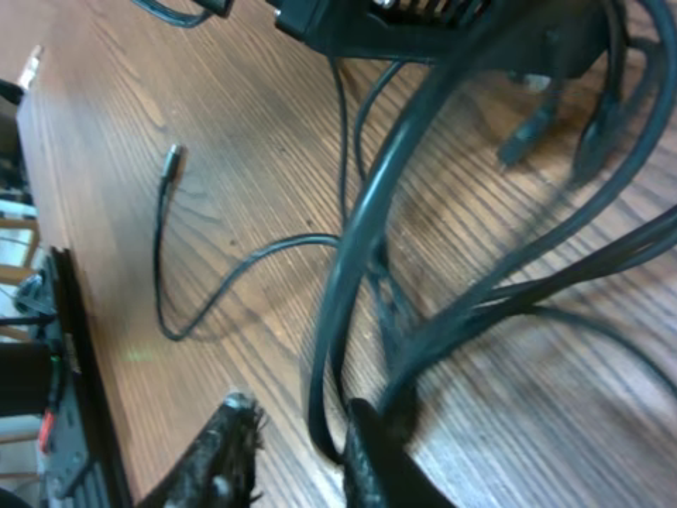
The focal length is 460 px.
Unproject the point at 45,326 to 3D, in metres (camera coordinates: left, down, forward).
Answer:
(0.281, 0.070, 0.419)

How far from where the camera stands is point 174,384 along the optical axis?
0.33m

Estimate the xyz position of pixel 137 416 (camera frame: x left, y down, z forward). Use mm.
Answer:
(159, 129, 350)

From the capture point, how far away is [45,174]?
0.58m

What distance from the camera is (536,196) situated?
0.620ft

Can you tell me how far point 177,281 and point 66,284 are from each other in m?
0.19

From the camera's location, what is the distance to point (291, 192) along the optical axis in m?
0.28

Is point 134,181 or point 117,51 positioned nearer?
point 134,181

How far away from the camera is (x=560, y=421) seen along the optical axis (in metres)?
0.17

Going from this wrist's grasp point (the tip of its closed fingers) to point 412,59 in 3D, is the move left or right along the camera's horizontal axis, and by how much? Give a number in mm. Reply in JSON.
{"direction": "right", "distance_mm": 27}

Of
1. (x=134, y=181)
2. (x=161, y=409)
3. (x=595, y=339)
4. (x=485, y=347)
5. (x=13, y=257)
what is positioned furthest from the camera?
(x=13, y=257)

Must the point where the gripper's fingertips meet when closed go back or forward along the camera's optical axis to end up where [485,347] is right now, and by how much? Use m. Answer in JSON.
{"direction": "forward", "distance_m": 0.098}

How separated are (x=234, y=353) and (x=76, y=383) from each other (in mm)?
186

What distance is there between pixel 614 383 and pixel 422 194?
10.8cm

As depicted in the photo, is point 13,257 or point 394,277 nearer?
point 394,277

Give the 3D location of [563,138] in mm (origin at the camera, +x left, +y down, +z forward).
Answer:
(-88, -45, 186)

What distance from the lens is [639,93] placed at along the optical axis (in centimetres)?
17.2

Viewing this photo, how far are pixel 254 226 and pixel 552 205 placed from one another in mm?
177

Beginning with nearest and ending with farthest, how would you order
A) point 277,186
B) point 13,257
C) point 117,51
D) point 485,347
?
point 485,347
point 277,186
point 117,51
point 13,257

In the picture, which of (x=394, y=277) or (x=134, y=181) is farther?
(x=134, y=181)

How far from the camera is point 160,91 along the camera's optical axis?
409 millimetres

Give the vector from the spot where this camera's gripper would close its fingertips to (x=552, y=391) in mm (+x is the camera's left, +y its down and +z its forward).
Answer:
(-86, 17, 80)

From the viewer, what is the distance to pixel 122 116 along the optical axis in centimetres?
45.6

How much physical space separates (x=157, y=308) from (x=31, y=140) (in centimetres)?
48.3

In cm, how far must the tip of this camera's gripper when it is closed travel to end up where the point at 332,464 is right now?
15.3

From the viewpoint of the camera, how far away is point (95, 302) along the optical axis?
0.43 m

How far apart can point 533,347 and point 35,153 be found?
0.70 m
